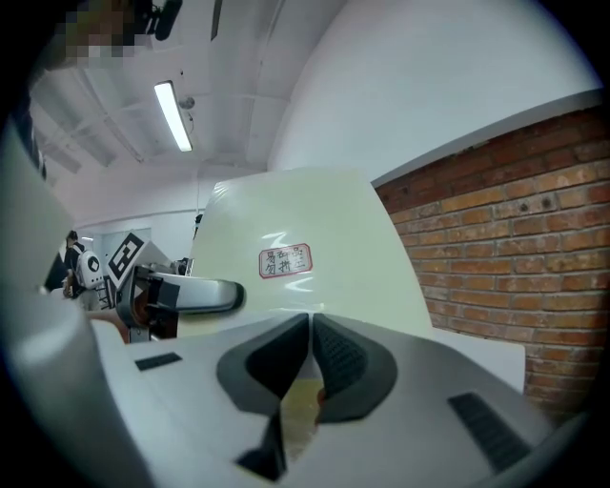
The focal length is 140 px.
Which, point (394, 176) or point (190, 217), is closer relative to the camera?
point (394, 176)

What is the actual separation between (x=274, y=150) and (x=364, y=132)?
7.023 ft

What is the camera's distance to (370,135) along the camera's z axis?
0.54 meters

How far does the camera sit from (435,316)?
1.514 feet

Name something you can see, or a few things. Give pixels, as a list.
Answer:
- brick wall (515, 239)
- folder (314, 214)

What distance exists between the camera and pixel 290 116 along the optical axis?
1.46 metres

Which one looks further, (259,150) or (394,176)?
(259,150)

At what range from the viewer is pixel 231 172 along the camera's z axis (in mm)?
2711

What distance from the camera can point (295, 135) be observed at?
1.33m

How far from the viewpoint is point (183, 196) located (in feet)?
7.45

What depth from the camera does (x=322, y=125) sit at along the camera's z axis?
872mm

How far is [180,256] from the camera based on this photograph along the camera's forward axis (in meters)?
2.20

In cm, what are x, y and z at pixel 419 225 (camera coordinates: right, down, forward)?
(48.4, -7.5, 53.5)

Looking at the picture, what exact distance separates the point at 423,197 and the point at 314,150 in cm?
87.7

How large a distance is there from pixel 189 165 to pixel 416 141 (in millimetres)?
3752

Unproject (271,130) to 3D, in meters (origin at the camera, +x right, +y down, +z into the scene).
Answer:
(-0.642, -1.889, 1.996)

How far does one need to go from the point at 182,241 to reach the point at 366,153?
321.9 cm

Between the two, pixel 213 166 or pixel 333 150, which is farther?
pixel 213 166
